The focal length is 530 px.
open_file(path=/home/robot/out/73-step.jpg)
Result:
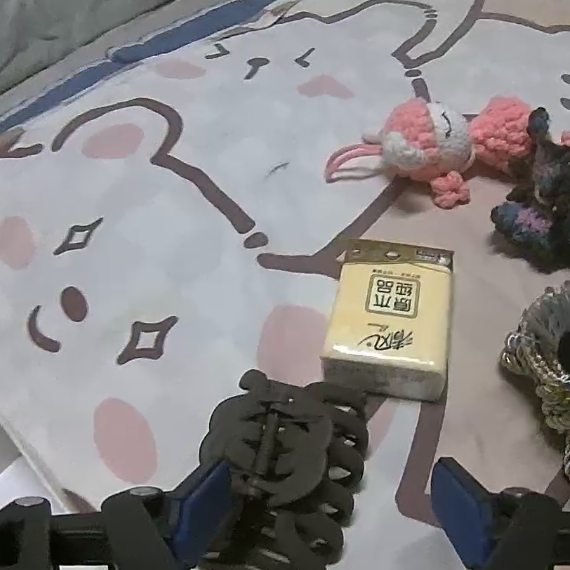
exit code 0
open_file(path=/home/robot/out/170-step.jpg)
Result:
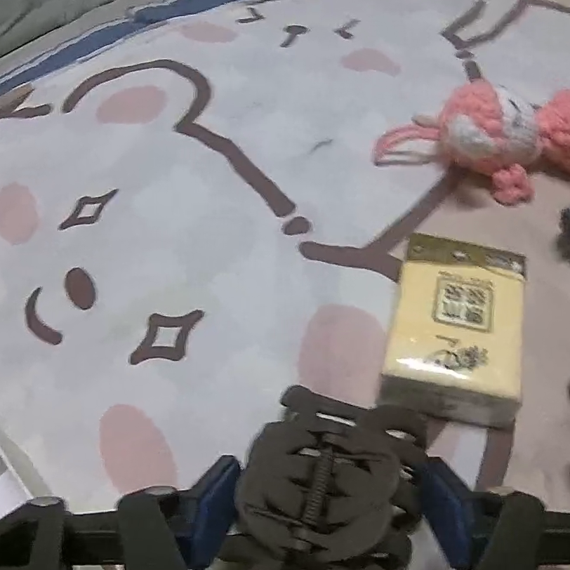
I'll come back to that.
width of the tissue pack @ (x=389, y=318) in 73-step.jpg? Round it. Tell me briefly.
The breadth of the tissue pack @ (x=389, y=318) in 73-step.jpg is about 0.05 meters.
